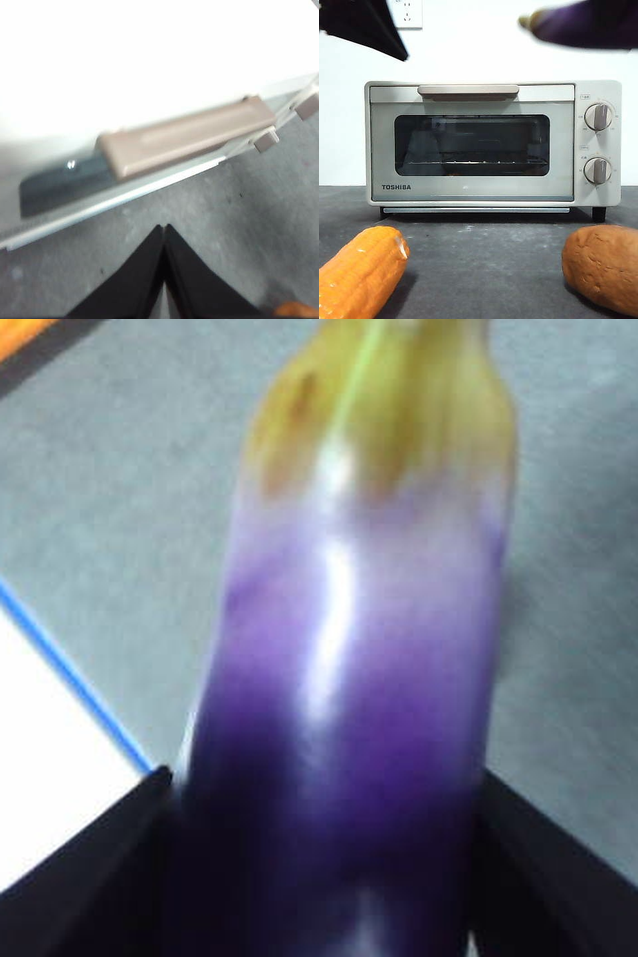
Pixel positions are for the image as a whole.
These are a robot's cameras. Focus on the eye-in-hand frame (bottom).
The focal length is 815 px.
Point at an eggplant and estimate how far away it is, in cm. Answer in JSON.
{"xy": [352, 707], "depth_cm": 8.9}
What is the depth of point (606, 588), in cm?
29.8
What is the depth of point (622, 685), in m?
0.30
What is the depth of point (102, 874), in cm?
8.8
